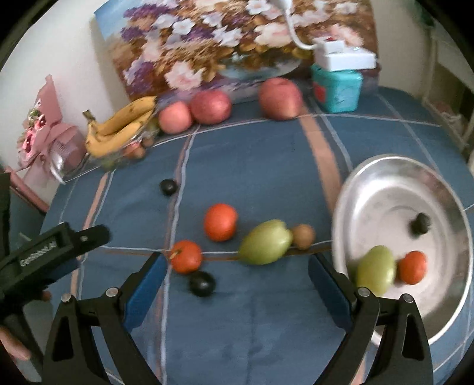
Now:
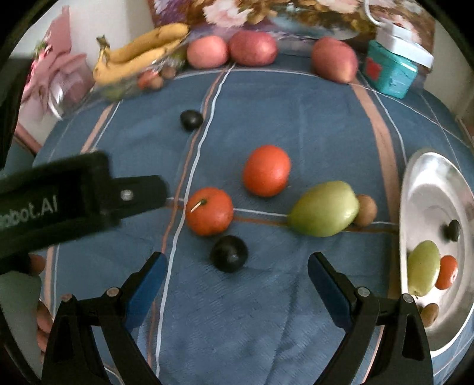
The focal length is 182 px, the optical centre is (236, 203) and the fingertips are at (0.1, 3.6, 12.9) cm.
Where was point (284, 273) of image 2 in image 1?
[242, 294]
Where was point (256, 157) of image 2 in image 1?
[211, 213]
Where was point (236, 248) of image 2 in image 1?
[205, 279]
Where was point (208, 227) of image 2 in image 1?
[183, 268]
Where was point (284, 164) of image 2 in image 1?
[230, 215]
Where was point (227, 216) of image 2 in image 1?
[196, 258]
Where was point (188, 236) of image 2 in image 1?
[174, 275]
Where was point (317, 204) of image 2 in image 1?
[253, 241]
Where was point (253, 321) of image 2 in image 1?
[226, 331]
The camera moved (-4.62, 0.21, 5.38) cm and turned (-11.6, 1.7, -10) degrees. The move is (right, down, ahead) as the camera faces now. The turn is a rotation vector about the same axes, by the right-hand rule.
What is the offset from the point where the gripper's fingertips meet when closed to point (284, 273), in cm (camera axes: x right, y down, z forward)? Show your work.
Match in image 1: (242, 294)
Lens distortion: too large to triangulate
Estimated depth ~ 12.6 cm
Right of the camera ~ 3.6 cm
Down from the camera ~ 5.2 cm
From the fingertips = (right, down, depth) - fingertips = (3.6, 5.2, 12.6) - (0.1, 3.6, 12.9) = (3.5, 1.6, -0.3) cm
Between the fingers? maybe
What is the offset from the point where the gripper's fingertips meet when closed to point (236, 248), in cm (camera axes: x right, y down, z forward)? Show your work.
Match in image 1: (205, 279)
Lens distortion: too large to triangulate
Estimated depth ~ 11.9 cm
Right of the camera = (x - centre x) * depth / focal length = (236 - 236) * 11.9 / 182 = 0.0 cm
Down from the camera = (y - centre y) * depth / focal length = (248 - 203) * 11.9 / 182 = 2.9 cm
From the fingertips = (right, down, depth) - fingertips = (0.0, 2.9, 11.9) - (0.1, 3.6, 12.9) = (-0.1, -0.7, -1.0) cm
Between the fingers? yes
